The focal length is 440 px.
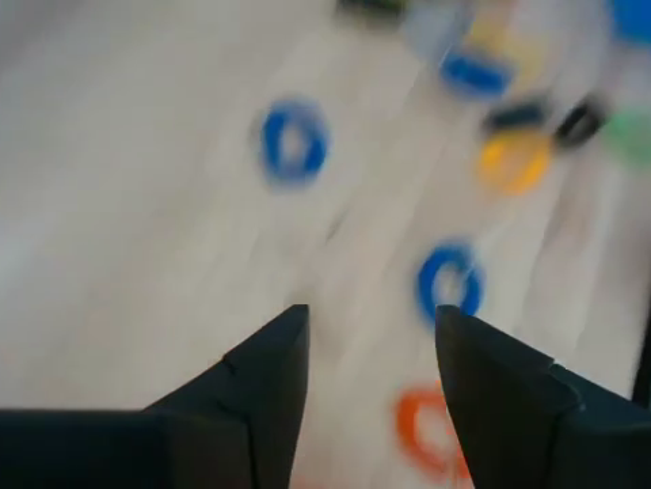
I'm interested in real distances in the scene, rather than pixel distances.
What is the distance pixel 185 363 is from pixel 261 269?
69mm

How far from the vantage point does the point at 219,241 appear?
0.274m

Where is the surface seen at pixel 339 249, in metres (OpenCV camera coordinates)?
(0.009, 0.003, 0.288)

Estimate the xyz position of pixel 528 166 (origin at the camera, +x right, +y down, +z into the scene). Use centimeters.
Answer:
(16.0, -6.2, 34.5)

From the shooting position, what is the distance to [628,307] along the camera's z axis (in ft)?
1.040

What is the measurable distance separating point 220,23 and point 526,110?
0.824 feet

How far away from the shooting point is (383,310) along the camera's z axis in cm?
27.9

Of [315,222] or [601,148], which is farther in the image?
[601,148]

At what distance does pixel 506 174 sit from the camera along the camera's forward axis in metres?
0.338

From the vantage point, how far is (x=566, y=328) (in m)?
0.301

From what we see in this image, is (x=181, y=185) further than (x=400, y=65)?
No

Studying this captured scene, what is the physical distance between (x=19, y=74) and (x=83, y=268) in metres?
0.143

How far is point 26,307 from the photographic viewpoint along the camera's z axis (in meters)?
0.239

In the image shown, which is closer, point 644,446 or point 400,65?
point 644,446

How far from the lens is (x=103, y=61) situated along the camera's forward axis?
0.995 feet

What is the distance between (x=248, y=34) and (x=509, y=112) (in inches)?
8.39

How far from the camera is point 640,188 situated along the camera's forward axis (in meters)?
0.362

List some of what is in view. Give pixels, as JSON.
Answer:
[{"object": "blue ring", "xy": [449, 283]}, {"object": "red ring", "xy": [426, 424]}]
